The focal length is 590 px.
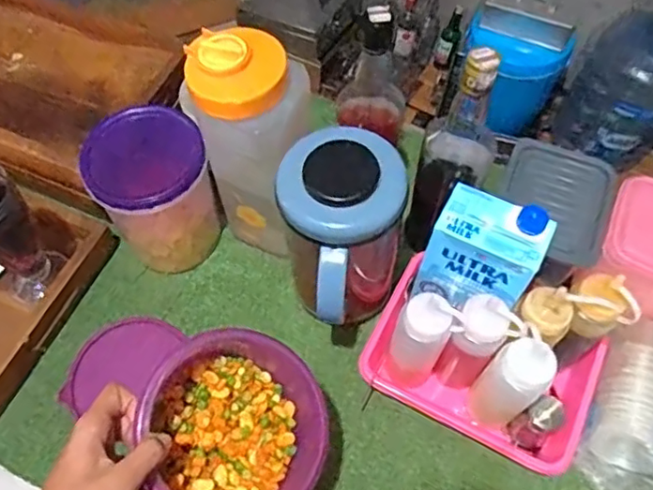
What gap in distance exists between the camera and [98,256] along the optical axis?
71.5 cm

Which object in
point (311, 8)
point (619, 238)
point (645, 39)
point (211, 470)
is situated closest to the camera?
point (211, 470)

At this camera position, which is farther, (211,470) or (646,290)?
(646,290)

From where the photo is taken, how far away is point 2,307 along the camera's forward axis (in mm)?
689

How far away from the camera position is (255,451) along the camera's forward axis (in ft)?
1.686

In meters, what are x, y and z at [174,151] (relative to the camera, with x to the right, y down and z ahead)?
(-0.169, -0.105, 0.648)

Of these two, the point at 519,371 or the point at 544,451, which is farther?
the point at 544,451

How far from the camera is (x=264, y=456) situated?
0.509 meters

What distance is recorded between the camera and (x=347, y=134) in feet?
1.758

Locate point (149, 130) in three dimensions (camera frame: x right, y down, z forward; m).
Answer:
(-0.194, -0.126, 0.636)

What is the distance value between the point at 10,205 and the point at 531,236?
499mm

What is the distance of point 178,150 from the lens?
0.646 m

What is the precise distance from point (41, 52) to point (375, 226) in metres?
0.591

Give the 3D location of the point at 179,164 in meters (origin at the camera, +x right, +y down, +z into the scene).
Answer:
(-0.166, -0.091, 0.655)

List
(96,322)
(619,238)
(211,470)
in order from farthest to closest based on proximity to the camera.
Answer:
(96,322), (619,238), (211,470)

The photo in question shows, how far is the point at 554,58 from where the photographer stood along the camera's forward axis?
1.571 meters

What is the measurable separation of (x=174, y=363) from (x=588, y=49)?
4.963 feet

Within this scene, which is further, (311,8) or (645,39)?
(311,8)

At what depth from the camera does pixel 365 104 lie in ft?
2.072

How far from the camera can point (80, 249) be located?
0.687m

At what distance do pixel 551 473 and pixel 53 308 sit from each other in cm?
56.0

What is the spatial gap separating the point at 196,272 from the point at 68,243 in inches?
6.33

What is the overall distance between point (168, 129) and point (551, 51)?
1254 millimetres
